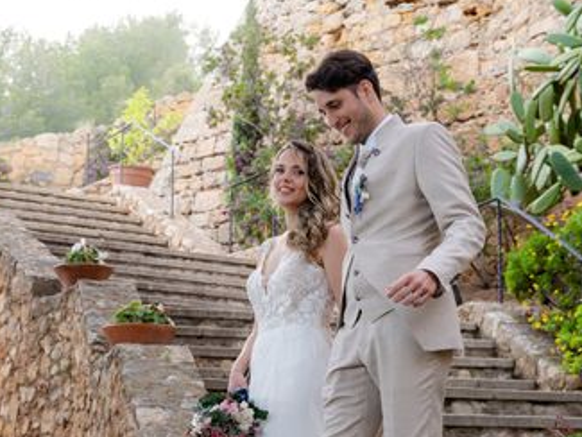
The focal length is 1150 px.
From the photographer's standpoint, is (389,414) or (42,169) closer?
(389,414)

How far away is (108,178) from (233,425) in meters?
12.5

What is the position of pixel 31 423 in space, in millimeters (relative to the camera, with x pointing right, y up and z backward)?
(-1776, -1400, -7742)

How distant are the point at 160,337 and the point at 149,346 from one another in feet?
0.44

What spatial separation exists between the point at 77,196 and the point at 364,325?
10500 millimetres

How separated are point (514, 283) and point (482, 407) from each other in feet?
5.78

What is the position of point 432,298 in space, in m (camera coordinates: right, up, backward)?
(0.38, -0.21, -3.09)

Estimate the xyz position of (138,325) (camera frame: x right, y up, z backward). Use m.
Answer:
(-0.83, -0.58, -6.24)

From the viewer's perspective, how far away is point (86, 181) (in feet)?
59.4

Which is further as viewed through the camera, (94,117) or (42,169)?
(94,117)

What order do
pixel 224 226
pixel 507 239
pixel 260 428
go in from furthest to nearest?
pixel 224 226
pixel 507 239
pixel 260 428

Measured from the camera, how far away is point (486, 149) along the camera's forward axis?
11256 millimetres

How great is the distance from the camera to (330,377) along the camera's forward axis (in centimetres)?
342

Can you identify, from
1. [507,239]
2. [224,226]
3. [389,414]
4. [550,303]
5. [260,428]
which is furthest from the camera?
[224,226]

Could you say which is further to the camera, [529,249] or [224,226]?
[224,226]

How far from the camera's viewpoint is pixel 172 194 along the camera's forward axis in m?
13.7

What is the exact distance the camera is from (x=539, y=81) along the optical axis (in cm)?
1104

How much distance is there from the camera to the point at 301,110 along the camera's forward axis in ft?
42.4

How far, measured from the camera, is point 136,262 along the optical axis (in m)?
9.83

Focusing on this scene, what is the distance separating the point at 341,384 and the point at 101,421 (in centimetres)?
316

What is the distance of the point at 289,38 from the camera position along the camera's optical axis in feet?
43.0

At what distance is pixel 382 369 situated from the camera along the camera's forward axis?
324 centimetres

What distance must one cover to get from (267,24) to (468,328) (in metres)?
7.08
